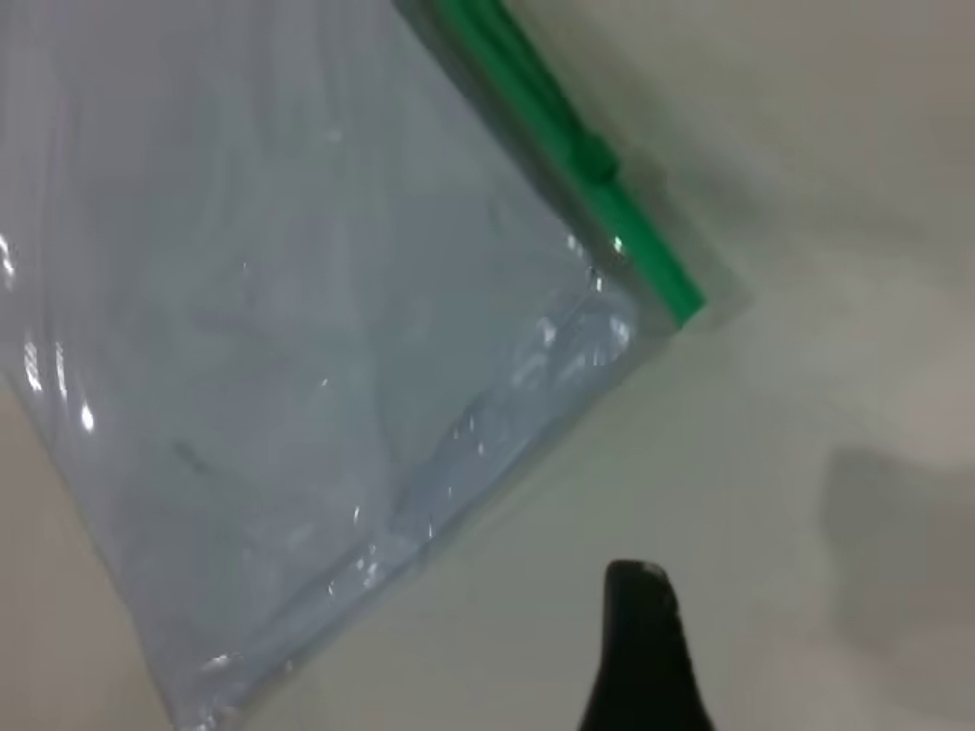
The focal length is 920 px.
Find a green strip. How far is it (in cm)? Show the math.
Position in the image: (482, 23)
Endpoints: (556, 163), (595, 134)
Span in the image = sqrt((595 - 556)^2 + (163 - 134)^2) = 49 px
True span ≈ 1.2 cm
Distance from the camera = focal length * true span / span in the image = 920 * 1.2 / 49 = 22.5 cm
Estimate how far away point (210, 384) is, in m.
0.311
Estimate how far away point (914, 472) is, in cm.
21.1
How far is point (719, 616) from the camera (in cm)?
23.4
